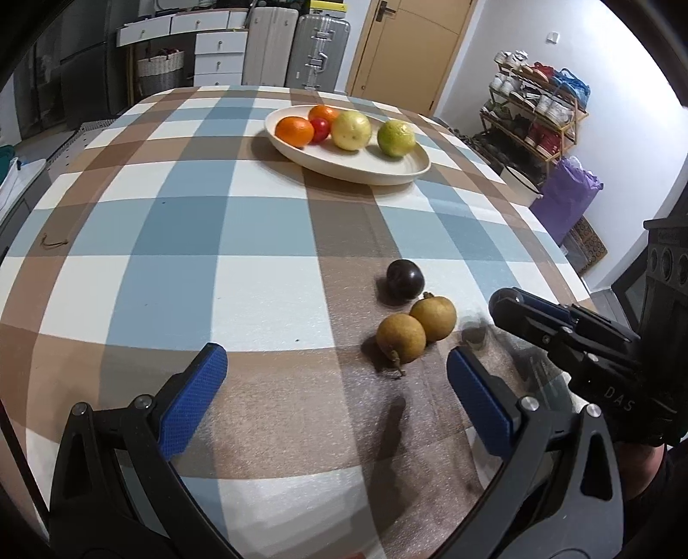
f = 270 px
[request] In this image, is the small brown fruit near <400, 336> narrower than 1 cm?
[reply] no
[request] Checking: how far is the small brown fruit near <400, 336> from my camera right now? Answer in centimetres.
[reply] From where the picture was taken, the small brown fruit near <400, 336> is about 13 cm away.
[request] how far away is the white plate from the camera in this shot
Answer in centimetres.
[reply] Seen from the camera, the white plate lies at a depth of 22 cm.
